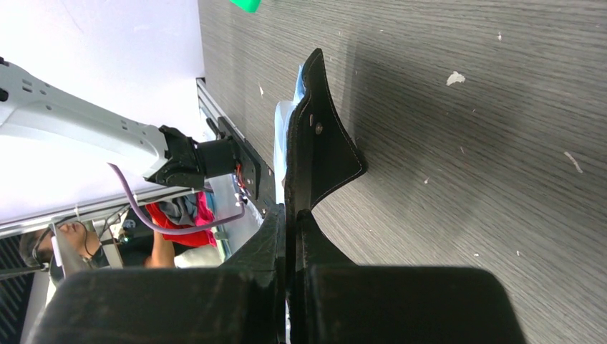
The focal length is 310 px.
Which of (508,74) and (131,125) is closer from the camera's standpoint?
(508,74)

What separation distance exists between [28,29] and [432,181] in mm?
738

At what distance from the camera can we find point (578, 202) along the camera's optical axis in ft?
0.41

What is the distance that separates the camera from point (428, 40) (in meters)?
0.17

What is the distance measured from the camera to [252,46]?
1.295 feet

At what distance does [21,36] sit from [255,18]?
0.50m

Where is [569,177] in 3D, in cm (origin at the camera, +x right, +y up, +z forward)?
(11.0, -0.1, 12.5)

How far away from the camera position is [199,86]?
73.8 cm

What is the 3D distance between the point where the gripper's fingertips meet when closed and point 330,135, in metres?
0.06

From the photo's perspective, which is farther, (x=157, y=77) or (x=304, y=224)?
(x=157, y=77)

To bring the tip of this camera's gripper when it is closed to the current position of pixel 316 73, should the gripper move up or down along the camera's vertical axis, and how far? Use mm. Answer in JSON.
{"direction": "up", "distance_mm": 75}

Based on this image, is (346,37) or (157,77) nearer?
(346,37)

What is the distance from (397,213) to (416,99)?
82 millimetres

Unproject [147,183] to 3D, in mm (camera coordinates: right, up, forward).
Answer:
(-399, -20, 805)

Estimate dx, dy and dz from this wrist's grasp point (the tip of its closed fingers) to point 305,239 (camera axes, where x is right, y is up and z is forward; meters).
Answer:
(0.005, -0.002, -0.050)

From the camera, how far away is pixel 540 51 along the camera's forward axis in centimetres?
12.5

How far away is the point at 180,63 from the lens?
714 mm

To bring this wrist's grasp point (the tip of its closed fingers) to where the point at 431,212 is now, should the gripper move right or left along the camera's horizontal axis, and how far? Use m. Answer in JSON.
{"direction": "right", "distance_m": 0.086}

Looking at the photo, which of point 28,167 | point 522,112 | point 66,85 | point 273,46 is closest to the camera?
point 522,112

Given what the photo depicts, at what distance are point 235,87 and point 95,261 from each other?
28.15 inches

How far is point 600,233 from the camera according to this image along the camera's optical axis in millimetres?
120

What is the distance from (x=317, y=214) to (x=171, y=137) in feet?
0.89

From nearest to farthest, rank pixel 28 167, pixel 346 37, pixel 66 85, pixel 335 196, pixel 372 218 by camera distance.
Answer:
pixel 346 37, pixel 372 218, pixel 335 196, pixel 66 85, pixel 28 167

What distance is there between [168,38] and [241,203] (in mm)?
405

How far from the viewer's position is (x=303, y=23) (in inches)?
10.91

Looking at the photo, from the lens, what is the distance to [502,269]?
159mm

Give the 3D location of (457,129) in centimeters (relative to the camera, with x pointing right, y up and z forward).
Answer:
(8.5, 2.5, 16.5)
